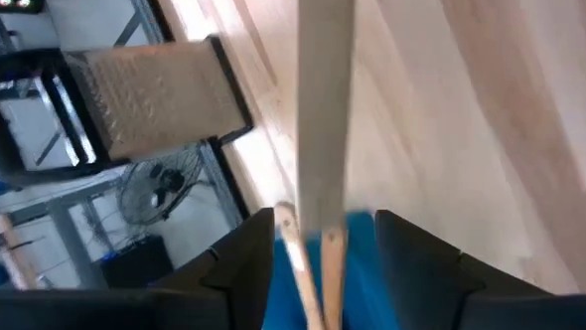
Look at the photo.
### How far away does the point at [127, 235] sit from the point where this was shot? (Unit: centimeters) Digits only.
289.8

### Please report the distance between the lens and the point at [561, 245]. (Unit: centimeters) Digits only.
23.7

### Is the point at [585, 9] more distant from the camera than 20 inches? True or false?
false

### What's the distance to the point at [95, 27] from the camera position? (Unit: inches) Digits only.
101.3

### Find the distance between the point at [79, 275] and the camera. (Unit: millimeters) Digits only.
2505

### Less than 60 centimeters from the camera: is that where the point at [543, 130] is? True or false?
true

